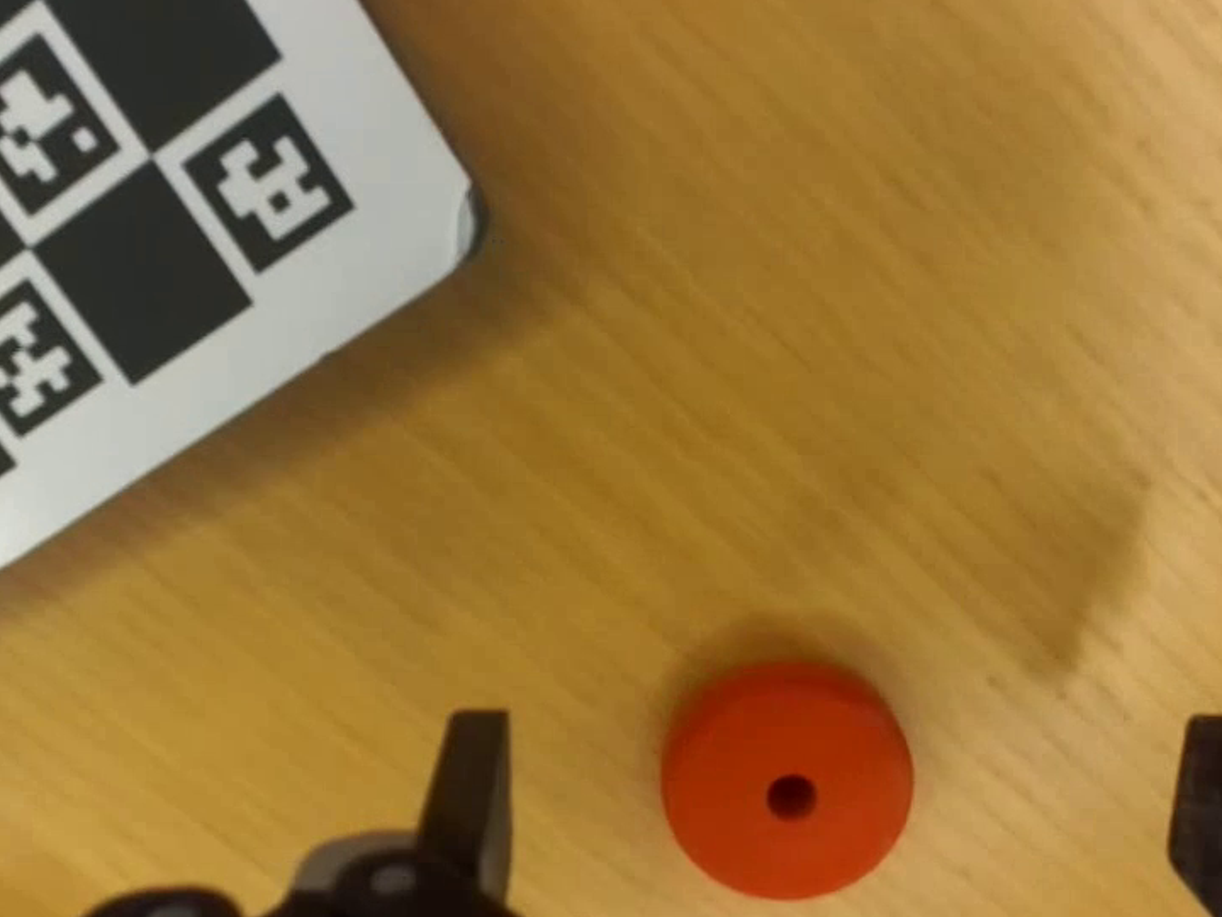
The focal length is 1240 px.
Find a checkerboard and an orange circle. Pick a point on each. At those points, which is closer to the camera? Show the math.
Checkerboard: pixel (121, 150), depth ~ 14.6 cm
Orange circle: pixel (784, 761), depth ~ 18.0 cm
Comparison: 14.6 < 18.0
Answer: checkerboard
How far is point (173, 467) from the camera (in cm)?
17.8
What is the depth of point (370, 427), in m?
0.175
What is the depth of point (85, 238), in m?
0.151
